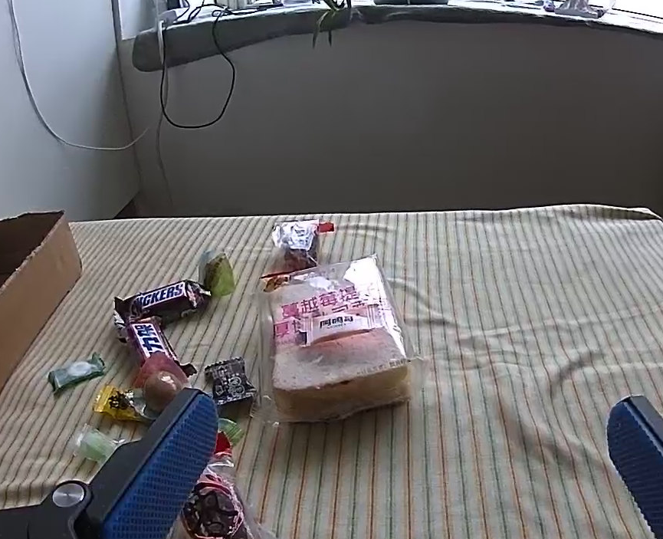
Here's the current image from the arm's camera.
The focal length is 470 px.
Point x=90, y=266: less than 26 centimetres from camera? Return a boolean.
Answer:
false
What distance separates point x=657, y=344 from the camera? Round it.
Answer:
roughly 28 centimetres
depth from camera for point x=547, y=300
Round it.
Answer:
roughly 34 centimetres
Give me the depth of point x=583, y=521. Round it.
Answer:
roughly 19 centimetres
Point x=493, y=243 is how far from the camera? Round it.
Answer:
roughly 41 centimetres
